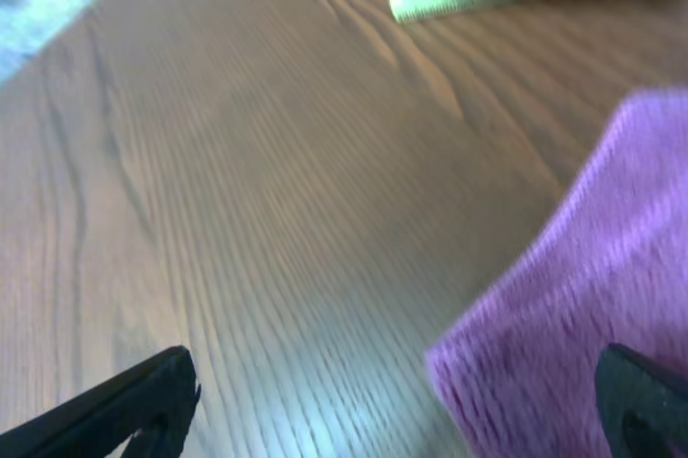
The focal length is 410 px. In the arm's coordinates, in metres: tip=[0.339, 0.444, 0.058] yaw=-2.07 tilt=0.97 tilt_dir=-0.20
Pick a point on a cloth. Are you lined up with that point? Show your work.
Cloth: pixel (656, 271)
Going straight down, the gripper lands at: (455, 400)
Error right in the picture: about 0.071 m
Error up in the picture: about 0.037 m
Picture right, in the arm's axes = (cos(yaw), sin(yaw)) = (cos(-2.07), sin(-2.07)) = (-0.479, -0.878)
Picture up, in the arm's axes = (-sin(yaw), cos(yaw)) = (0.878, -0.479)
Move = error right * picture right + error up * picture up = 0.071 * (-0.479, -0.878) + 0.037 * (0.878, -0.479) = (-0.002, -0.080) m
Target = tip + move = (0.339, 0.444) + (-0.002, -0.080) = (0.337, 0.364) m
Length of the move = sqrt((-0.002)^2 + (-0.080)^2) = 0.080 m
Lined up (within 0.02 m)? 0.080 >= 0.02, so no
